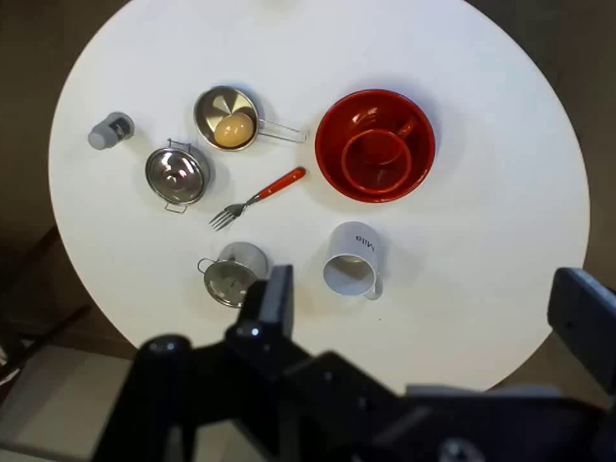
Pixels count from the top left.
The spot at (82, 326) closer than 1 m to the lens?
nope
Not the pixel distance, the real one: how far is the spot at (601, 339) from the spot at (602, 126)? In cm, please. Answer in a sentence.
distance from the spot at (601, 339) to the spot at (602, 126) is roughly 140.9 cm
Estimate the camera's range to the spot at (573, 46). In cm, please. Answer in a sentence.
In this image, the depth of the spot at (573, 46) is roughly 120.0 cm.
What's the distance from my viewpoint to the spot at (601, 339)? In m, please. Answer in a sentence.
Measured from the camera, the spot at (601, 339) is 0.129 m away.
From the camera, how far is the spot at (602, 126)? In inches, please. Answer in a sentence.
The spot at (602, 126) is at a depth of 50.4 in.
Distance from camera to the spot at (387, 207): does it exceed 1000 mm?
nope
